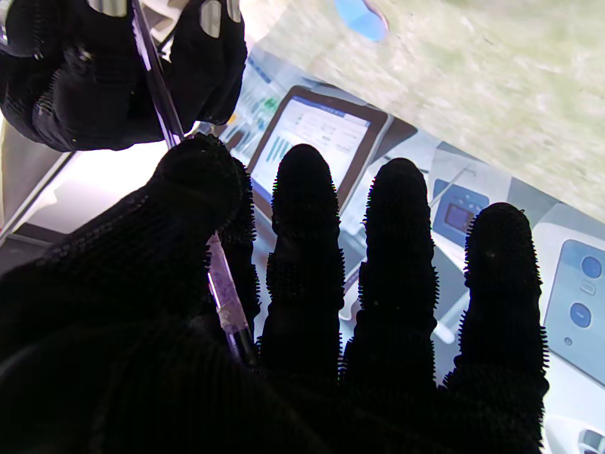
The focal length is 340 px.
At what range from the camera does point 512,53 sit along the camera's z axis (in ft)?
0.98

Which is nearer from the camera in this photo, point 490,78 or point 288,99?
point 490,78

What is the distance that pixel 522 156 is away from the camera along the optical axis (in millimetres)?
457

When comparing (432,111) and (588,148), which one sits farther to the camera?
(432,111)

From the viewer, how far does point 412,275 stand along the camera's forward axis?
11.0 centimetres

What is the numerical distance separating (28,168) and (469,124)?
168.7 centimetres

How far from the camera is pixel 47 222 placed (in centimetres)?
322.0

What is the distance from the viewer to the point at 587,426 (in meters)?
0.43

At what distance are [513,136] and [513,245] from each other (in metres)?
0.40

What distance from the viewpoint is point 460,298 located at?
561 mm

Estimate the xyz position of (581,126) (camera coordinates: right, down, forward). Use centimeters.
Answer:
(26.1, -9.4, 32.0)

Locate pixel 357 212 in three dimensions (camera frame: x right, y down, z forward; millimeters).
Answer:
(120, -31, 749)

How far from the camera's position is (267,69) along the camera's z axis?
1.11 m

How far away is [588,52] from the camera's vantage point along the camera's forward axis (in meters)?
0.24

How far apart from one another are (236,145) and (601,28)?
3.190ft

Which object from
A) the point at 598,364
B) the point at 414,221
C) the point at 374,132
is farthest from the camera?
the point at 374,132

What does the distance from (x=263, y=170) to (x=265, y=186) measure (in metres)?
0.06

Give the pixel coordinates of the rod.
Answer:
(164, 120)
